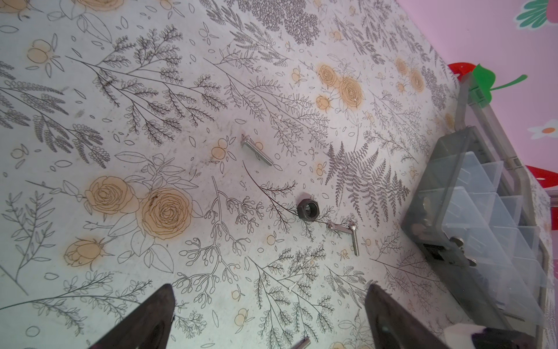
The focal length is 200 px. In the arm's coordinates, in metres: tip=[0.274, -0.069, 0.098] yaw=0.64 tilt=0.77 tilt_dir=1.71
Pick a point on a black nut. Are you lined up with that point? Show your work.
Black nut: pixel (307, 208)
Going straight down, the gripper lands at: (230, 258)
Gap right in the picture: about 0.079 m
Gap up in the picture: about 0.043 m
Picture right, in the arm's axes = (cos(yaw), sin(yaw)) = (cos(0.64), sin(0.64)) = (0.802, 0.597)
Picture up, in the arm's axes = (-sin(yaw), cos(yaw)) = (-0.597, 0.802)
Move = gap right * picture right + gap up * picture up = 0.079 * (0.802, 0.597) + 0.043 * (-0.597, 0.802) = (0.038, 0.082) m
Target = tip + move = (0.274, -0.069) + (0.038, 0.082) = (0.312, 0.013) m
Distance to move = sqrt(0.038^2 + 0.082^2) = 0.090 m
Lined up (within 0.02 m)? 0.090 >= 0.02, so no
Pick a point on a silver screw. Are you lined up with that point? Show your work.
Silver screw: pixel (247, 142)
Going straight down, the gripper lands at: (230, 258)
Gap right in the picture: about 0.011 m
Gap up in the picture: about 0.102 m
Picture right, in the arm's axes = (cos(yaw), sin(yaw)) = (cos(0.64), sin(0.64)) = (0.802, 0.597)
Picture up, in the arm's axes = (-sin(yaw), cos(yaw)) = (-0.597, 0.802)
Move = gap right * picture right + gap up * picture up = 0.011 * (0.802, 0.597) + 0.102 * (-0.597, 0.802) = (-0.052, 0.088) m
Target = tip + move = (0.274, -0.069) + (-0.052, 0.088) = (0.222, 0.019) m
Distance to move = sqrt((-0.052)^2 + 0.088^2) = 0.102 m
Lined up (within 0.02 m)? 0.102 >= 0.02, so no
